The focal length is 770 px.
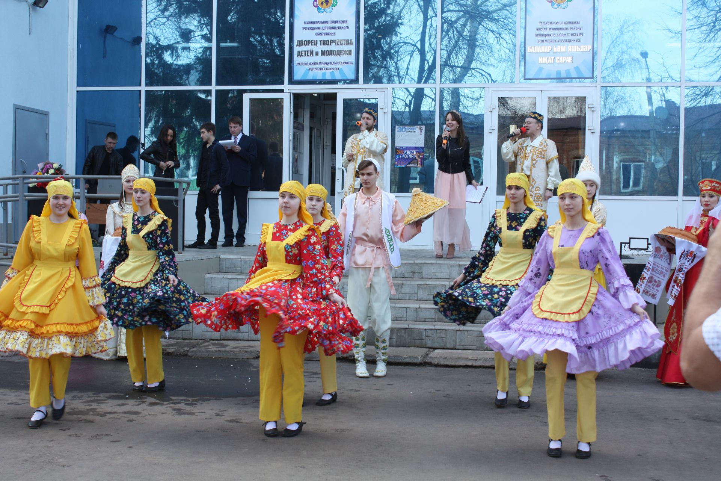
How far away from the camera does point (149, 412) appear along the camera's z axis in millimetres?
6395

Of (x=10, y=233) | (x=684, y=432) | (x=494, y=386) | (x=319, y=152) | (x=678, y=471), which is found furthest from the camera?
(x=319, y=152)

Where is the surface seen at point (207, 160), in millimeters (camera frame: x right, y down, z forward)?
(-2545, -1334, 12844)

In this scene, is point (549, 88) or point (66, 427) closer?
point (66, 427)

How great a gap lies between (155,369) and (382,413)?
2221 mm

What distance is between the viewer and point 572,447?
5.52m

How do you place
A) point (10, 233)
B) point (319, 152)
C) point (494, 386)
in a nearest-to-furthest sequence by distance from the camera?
point (494, 386)
point (10, 233)
point (319, 152)

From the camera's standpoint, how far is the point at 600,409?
6.62 m

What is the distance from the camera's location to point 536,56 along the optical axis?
13.7m

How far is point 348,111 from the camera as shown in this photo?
46.4 ft

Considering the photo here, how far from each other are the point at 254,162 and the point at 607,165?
6120mm

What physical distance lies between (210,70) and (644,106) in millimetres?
7959

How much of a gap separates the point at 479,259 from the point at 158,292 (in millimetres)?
2942

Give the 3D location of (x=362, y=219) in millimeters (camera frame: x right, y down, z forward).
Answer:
(21, -221, 8031)

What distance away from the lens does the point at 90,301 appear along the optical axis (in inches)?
249

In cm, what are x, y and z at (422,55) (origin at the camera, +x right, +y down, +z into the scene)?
(114, -339, 1412)

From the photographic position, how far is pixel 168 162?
1291cm

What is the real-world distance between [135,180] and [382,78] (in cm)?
718

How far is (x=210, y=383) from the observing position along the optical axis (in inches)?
298

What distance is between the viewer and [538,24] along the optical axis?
13711 mm

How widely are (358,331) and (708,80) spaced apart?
10.1 m

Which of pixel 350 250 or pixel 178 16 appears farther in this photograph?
pixel 178 16

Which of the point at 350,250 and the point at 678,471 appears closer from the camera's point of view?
the point at 678,471
